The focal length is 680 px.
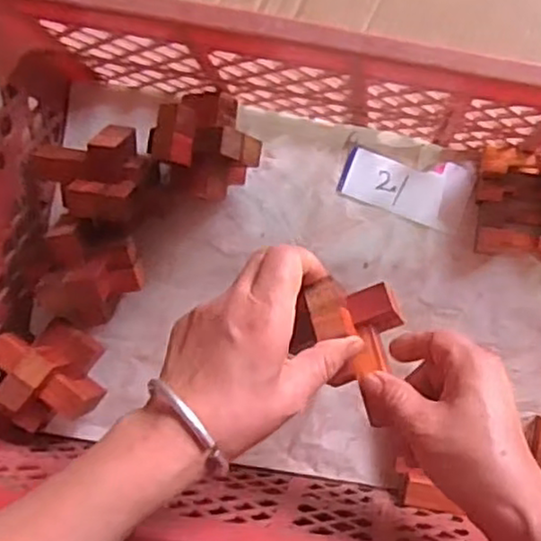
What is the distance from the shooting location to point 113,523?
36.6 centimetres

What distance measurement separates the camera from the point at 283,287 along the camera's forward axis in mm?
406

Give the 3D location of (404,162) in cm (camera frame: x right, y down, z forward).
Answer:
(11.6, -9.1, 57.7)

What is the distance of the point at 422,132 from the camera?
54.9 centimetres

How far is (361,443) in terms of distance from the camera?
0.56 metres

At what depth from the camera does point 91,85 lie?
0.60 m

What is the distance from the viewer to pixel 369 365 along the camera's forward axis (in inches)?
17.67

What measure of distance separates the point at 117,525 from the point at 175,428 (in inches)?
2.17

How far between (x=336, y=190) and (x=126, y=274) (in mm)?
179

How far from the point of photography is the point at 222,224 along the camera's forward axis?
0.59m

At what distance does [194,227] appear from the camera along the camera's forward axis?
0.59 m

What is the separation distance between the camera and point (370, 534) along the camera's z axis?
44.6cm

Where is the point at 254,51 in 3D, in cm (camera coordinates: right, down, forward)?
(-0.7, -13.8, 44.8)

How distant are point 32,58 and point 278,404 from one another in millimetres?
326

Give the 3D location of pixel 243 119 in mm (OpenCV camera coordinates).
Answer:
(-18, -123, 584)

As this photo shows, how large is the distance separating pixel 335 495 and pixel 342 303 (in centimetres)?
17.5

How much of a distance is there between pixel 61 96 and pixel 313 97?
215 mm

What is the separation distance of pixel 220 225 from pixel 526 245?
10.01 inches
